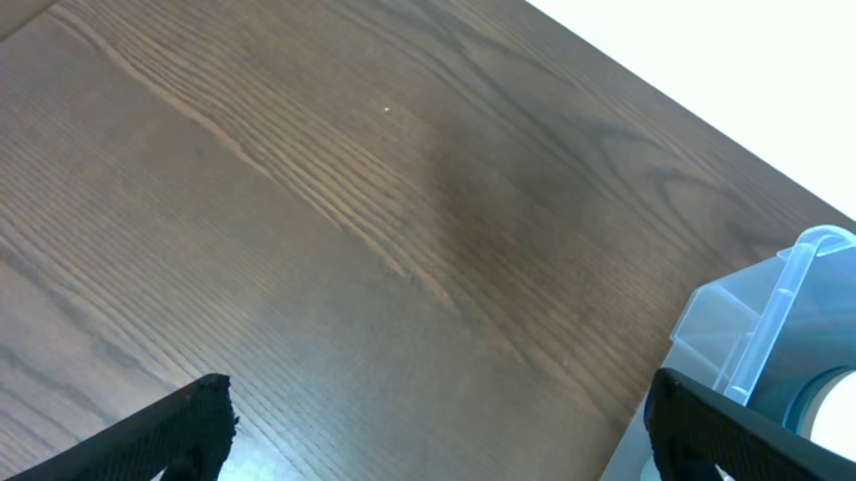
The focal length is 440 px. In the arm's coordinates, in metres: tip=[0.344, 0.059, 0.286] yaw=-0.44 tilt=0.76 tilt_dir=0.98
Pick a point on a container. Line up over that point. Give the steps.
Container: at (765, 329)
Going straight down, the gripper lands at: (377, 377)
Gap right in the picture ≈ 0.254 m
Gap up in the picture ≈ 0.034 m
Picture right, in the arm's axes = (cos(yaw), sin(yaw)) = (cos(-0.44), sin(-0.44)) = (0.905, -0.426)
Picture up, in the arm's axes = (-sin(yaw), cos(yaw)) = (0.426, 0.905)
Move = gap right × picture right + gap up × picture up = 0.254 × (0.905, -0.426) + 0.034 × (0.426, 0.905) = (0.244, -0.077) m
Target = tip + move = (0.344, 0.059) + (0.244, -0.077) = (0.588, -0.018) m
Distance to move = √(0.244² + (-0.077)²) = 0.256 m
Lined up before moving (within 0.02 m)? 0.256 ≥ 0.02, so no
